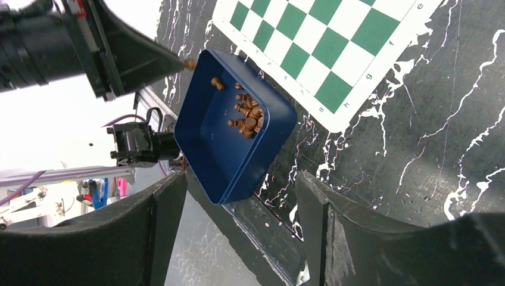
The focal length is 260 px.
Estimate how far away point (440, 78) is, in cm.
22.7
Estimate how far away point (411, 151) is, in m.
0.25
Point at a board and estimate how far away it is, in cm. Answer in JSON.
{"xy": [327, 44], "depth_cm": 30.7}
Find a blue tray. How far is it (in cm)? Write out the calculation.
Pixel: (230, 159)
Edge pixels: (195, 175), (257, 74)
Span in pixels = sqrt((257 - 195)^2 + (175 - 74)^2) = 119 px
Actual span ≈ 19.5 cm
Depth = focal length * actual span / span in pixels = 260 * 19.5 / 119 = 42.6 cm
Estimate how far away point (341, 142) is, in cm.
30.0
